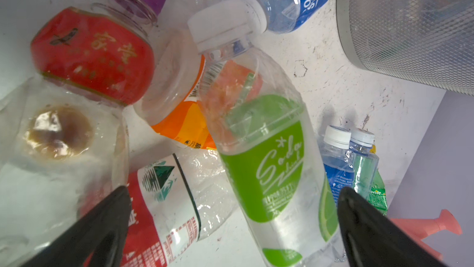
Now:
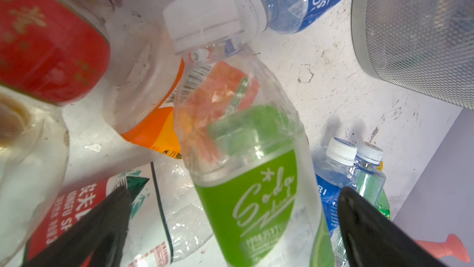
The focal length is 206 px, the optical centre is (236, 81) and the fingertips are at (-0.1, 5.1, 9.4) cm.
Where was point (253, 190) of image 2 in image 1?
[271, 155]
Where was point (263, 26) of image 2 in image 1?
[264, 28]
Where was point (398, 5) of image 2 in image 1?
[375, 2]
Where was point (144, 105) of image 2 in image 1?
[172, 99]
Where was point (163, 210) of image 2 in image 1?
[191, 189]
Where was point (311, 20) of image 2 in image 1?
[303, 20]
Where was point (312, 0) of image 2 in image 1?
[303, 3]
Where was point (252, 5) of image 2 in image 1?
[254, 10]
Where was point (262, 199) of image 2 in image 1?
[278, 161]
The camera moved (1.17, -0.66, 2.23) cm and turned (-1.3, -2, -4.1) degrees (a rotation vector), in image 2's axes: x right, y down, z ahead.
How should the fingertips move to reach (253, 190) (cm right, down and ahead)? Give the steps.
In image 1: (271, 155)
Lens distortion: small
Corrected for the turn = (271, 155) rotated by (1.3, 2, 4.1) degrees = (273, 153)
Disparity in y = 153 - 190 = -37 px
Pixels from centre = 153 - 81 = 72 px
Depth = (focal length * move down - pixels from centre * move ahead) / disparity = (206 * (-0.66) - 72 * 2.23) / (-37) = (-135.96 - 160.56) / (-37) = -296.52 / (-37) = 8.0 cm
Right of the camera ≈ 0.7 cm
Down from the camera ≈ 4.0 cm
Offset = (right, down, depth) - fingertips = (0.7, 4.0, 8.0) - (-0.1, 5.1, 9.4) = (0.8, -1.1, -1.4) cm
Between the fingers? maybe
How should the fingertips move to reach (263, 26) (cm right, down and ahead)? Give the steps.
In image 1: (264, 28)
Lens distortion: small
Corrected for the turn = (264, 28) rotated by (1.3, 2, 4.1) degrees = (275, 25)
Disparity in x = 275 - 263 = 12 px
Pixels from centre = 275 - 236 = 39 px
Depth = (focal length * move right - pixels from centre * move ahead) / disparity = (206 * 1.17 - 39 * 2.23) / 12 = (241.02 - 86.97) / 12 = 154.05 / 12 = 12.8 cm
Right of the camera ≈ 1.7 cm
Down from the camera ≈ -3.2 cm
Offset = (right, down, depth) - fingertips = (1.7, -3.2, 12.8) - (-0.1, 5.1, 9.4) = (1.8, -8.3, 3.4) cm
Between the fingers? no
